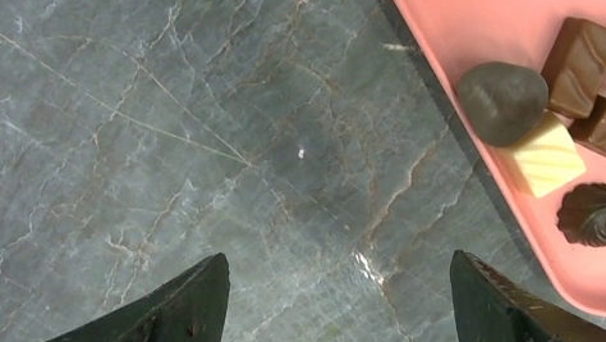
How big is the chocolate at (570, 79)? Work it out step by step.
Physical span: about 3.4 cm
Opposite edges: (556, 112), (596, 24)
Span in the image = sqrt((596 - 556)^2 + (112 - 24)^2) = 97 px
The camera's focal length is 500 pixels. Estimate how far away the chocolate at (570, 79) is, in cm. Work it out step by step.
Distance = focal length * physical span / span in the image = 500 * 3.4 / 97 = 17.5 cm
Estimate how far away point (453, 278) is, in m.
0.148
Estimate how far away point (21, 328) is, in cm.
24.5
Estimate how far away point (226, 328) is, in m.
0.243
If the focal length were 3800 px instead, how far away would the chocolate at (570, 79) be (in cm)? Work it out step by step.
Distance = focal length * physical span / span in the image = 3800 * 3.4 / 97 = 133.2 cm
